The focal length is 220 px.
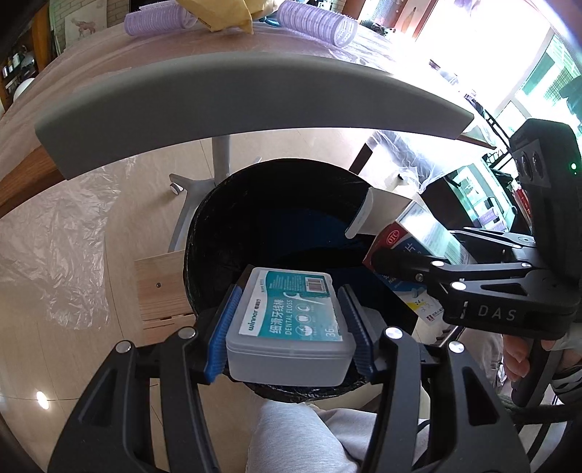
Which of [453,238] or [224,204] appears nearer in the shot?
[453,238]

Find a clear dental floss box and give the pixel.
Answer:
(291, 320)

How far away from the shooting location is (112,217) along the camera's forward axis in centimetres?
74.1

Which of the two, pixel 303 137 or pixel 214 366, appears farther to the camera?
pixel 303 137

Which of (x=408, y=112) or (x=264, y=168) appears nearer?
(x=408, y=112)

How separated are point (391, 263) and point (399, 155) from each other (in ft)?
1.39

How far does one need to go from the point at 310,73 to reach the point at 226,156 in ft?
2.01

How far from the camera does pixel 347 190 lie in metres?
0.24

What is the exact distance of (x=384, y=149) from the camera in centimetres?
50.0

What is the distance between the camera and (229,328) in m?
0.08

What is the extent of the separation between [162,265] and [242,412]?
2.108ft

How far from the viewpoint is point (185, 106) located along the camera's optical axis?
60mm

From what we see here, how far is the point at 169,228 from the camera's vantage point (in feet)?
2.60

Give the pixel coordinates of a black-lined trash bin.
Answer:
[226, 226]

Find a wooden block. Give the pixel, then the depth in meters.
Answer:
(159,287), 0.324 meters

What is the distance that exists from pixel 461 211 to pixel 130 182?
4.167ft

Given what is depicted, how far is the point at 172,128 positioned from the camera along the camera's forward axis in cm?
6.5

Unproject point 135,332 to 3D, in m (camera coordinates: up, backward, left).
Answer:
(-0.338, -0.615, 0.549)

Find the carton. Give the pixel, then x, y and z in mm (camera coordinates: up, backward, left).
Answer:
(411, 233), at (3, -124, -76)

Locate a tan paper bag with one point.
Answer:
(218, 14)

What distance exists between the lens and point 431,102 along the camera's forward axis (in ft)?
0.31

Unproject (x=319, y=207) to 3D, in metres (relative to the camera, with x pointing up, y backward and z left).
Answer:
(0.036, -0.262, -0.036)
